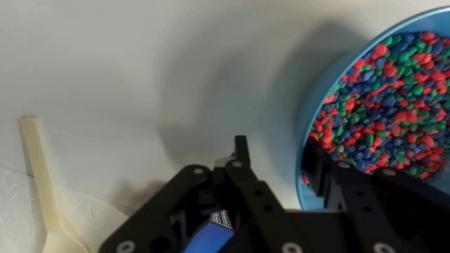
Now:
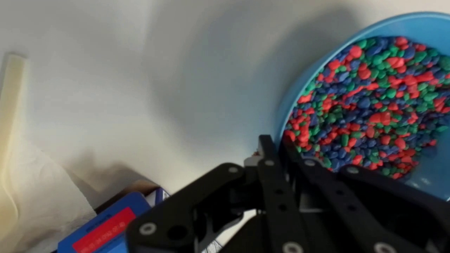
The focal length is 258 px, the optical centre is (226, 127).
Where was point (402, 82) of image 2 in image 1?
moved
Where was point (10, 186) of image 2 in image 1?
[72, 232]
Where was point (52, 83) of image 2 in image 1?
[66, 132]
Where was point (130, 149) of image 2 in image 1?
[158, 165]
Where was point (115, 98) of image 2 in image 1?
[125, 124]
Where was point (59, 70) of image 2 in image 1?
[66, 118]
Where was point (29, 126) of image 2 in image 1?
[64, 176]
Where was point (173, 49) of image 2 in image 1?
[156, 57]
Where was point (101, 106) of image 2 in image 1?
[116, 136]
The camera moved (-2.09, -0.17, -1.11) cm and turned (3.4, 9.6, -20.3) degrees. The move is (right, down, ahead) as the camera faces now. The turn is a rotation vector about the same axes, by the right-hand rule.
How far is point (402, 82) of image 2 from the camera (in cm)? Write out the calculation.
In image 1: it moved, so can't triangulate
Estimated depth ≈ 19.0 cm
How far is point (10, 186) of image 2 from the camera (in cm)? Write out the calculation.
In image 1: (72, 232)
Lens distortion: small
Without the rotation = (72, 232) rotated by (-3.4, -9.6, 20.3) degrees = (-34, 187)
Disparity in x = -34 - 10 = -44 px
Pixels from centre = -34 - 226 = -260 px
Depth = (focal length × move right - pixels from centre × move ahead) / disparity = (258 × (-2.09) - (-260) × (-1.11)) / (-44) = (-539.22 - 288.6) / (-44) = -827.82 / (-44) = 18.8 cm
